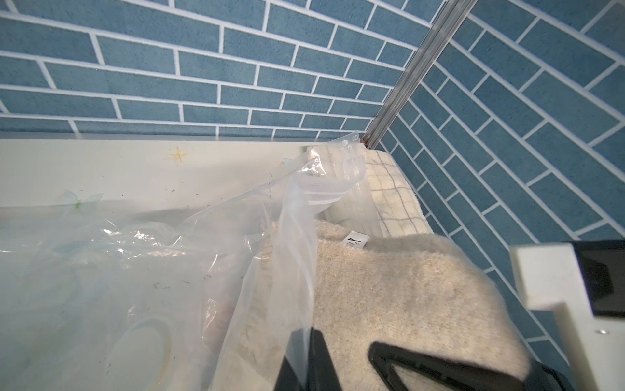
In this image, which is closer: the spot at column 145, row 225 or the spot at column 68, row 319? Going with the spot at column 68, row 319.
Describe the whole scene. A fluffy beige fabric item lies beside a sheet of clear, crinkled plastic on a white surface, with a pale checked cloth behind it. Two walls covered in blue brick-pattern tiles with white lines meet at a corner, where a grey strip runs upward. Black gripper parts and a white and black device show along the bottom and right edges.
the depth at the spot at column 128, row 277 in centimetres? It's roughly 25.3 cm from the lens.
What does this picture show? It shows a beige fluffy fabric item and clear plastic sheeting on a white surface in a corner with blue brick-pattern walls, with black gripper parts in the foreground.
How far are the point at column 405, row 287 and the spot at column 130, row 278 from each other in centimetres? Looks like 29.4 cm.
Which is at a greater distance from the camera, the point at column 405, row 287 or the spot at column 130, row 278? The spot at column 130, row 278, I'd say.
